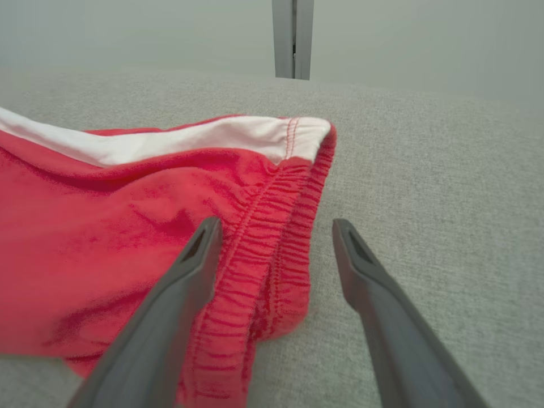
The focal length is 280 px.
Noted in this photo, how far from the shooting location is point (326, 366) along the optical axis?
0.11 metres

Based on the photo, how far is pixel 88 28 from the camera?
0.64 meters

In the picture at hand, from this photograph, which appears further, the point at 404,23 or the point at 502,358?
the point at 404,23

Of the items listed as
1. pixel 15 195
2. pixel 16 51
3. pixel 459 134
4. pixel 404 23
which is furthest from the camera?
pixel 16 51

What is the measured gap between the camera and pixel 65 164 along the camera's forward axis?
166mm

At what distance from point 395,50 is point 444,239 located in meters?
0.48

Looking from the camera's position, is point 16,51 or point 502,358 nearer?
point 502,358

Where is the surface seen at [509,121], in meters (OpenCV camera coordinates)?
(0.196, -0.068, 0.228)

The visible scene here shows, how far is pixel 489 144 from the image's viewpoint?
0.665ft

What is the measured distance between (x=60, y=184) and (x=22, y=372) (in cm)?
10.5

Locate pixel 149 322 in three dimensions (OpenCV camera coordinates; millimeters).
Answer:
(-29, 28, 65)

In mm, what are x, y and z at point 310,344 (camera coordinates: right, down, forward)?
(16, 58, 115)

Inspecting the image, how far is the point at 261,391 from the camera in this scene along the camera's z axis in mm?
105

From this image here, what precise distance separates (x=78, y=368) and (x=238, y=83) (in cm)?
27.0

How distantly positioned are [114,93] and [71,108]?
43 millimetres

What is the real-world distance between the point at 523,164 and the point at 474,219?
7.5 cm

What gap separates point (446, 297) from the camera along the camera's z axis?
126mm

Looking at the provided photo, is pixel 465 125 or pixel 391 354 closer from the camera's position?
pixel 391 354

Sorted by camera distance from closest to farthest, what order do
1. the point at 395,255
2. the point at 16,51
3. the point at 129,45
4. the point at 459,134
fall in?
the point at 395,255
the point at 459,134
the point at 129,45
the point at 16,51

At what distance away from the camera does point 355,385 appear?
105 millimetres

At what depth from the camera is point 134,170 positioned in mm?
150

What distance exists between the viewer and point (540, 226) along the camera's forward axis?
151 mm

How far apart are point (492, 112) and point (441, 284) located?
0.635 ft
